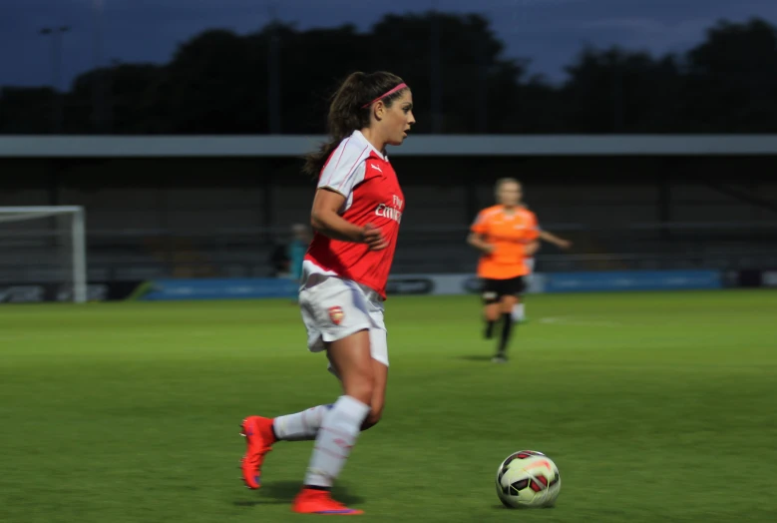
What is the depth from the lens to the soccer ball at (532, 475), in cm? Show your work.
Edge pixels: (495, 479), (561, 479)
Real span across the view ~ 29.3 cm
Span in the image = 561 - 495 = 66 px
Focal length ~ 2260 px
Distance = focal length * real span / span in the image = 2260 * 29.3 / 66 = 1003.3 cm
